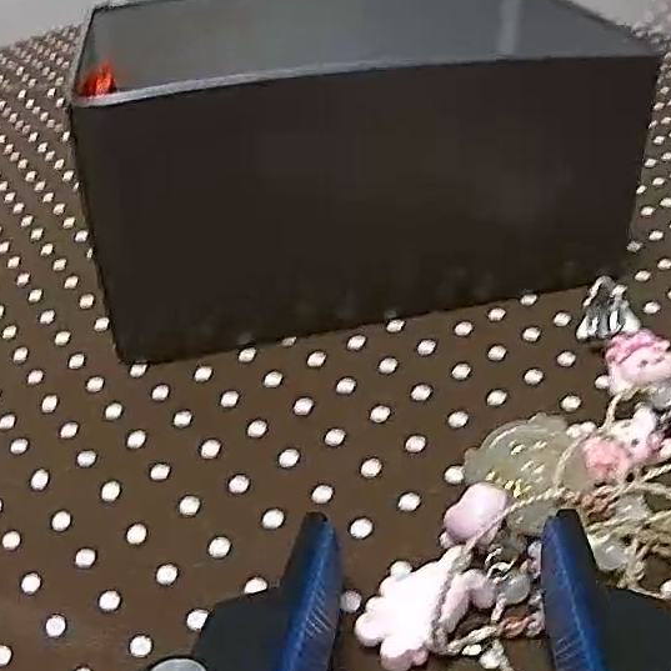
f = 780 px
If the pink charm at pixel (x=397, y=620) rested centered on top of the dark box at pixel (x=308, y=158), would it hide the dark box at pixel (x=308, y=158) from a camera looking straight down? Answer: no
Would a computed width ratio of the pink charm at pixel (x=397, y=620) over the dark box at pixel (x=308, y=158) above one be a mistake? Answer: yes
